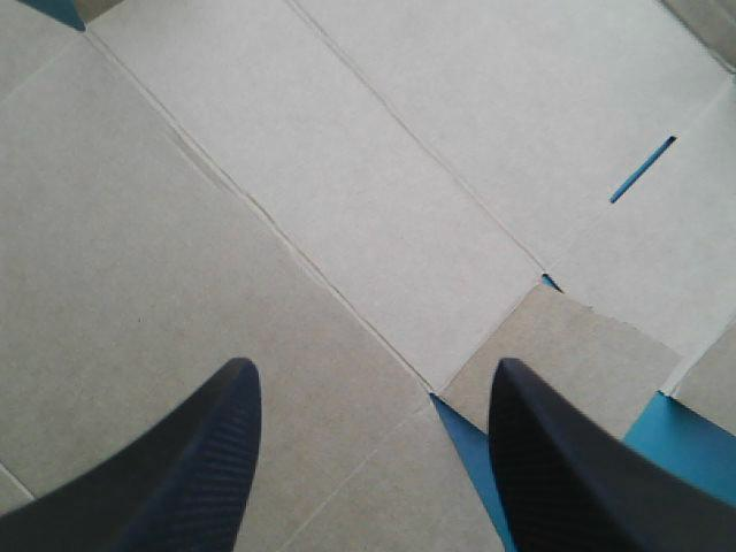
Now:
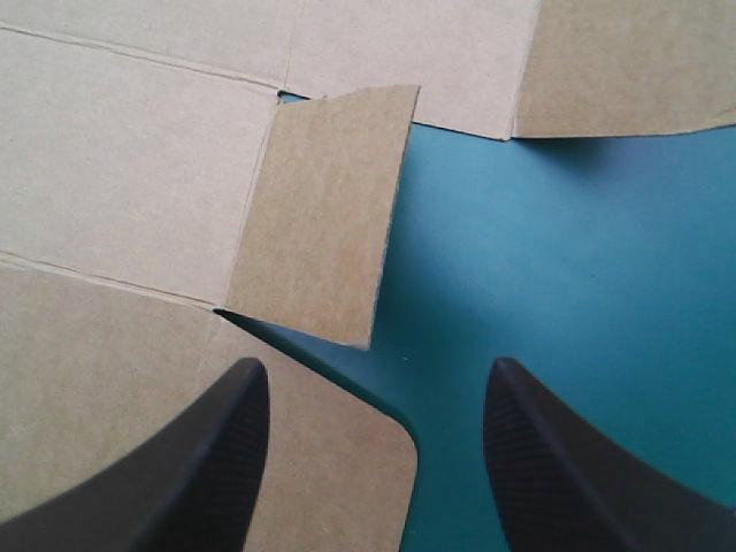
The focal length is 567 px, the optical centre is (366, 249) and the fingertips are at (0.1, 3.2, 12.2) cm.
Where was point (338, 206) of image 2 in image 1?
[584, 392]
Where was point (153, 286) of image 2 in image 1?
[400, 353]
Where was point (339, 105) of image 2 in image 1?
[605, 323]
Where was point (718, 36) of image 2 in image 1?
out of view
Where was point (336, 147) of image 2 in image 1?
[593, 350]
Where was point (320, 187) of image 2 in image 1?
[570, 369]
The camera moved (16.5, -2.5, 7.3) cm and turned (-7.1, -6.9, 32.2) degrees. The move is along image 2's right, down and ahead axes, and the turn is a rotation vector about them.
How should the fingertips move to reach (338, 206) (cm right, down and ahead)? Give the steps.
Same point in image 1: (584, 392)
Lens distortion: small
Corrected for the turn = (584, 392) rotated by (7.1, 6.9, -32.2) degrees = (687, 166)
Shift in x = 687 − 338 = 349 px
Pixels from centre = 687 − 366 = 321 px
Depth = (focal length × move right − pixels from centre × move ahead) ÷ shift = (567 × 16.5 − 321 × 7.3) ÷ 349 = (9355.5 − 2343.3) ÷ 349 = 7012.2 ÷ 349 = 20.1 cm
Right of the camera = (x − centre x) × depth ÷ focal length = (338 − 366) × 20.1 ÷ 567 = -1.0 cm
Down from the camera = (y − centre y) × depth ÷ focal length = (206 − 249) × 20.1 ÷ 567 = -1.5 cm
From the fingertips = (right, down, depth) − fingertips = (-1.0, -1.5, 20.1) − (0.1, 3.2, 12.2) = (-1.1, -4.7, 7.9) cm
Would the fingertips close on that exact spot? no
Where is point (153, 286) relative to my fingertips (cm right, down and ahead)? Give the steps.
Same point in image 1: (400, 353)
Lens distortion: small
Corrected for the turn = (400, 353) rotated by (7.1, 6.9, -32.2) degrees = (497, 233)
Shift in x = 497 − 153 = 344 px
Pixels from centre = 497 − 366 = 131 px
Depth = (focal length × move right − pixels from centre × move ahead) ÷ shift = (567 × 16.5 − 131 × 7.3) ÷ 344 = (9355.5 − 956.3) ÷ 344 = 8399.2 ÷ 344 = 24.4 cm
Right of the camera = (x − centre x) × depth ÷ focal length = (153 − 366) × 24.4 ÷ 567 = -9.2 cm
Down from the camera = (y − centre y) × depth ÷ focal length = (286 − 249) × 24.4 ÷ 567 = 1.6 cm
From the fingertips = (right, down, depth) − fingertips = (-9.2, 1.6, 24.4) − (0.1, 3.2, 12.2) = (-9.3, -1.6, 12.2) cm
Would the fingertips close on that exact spot? no
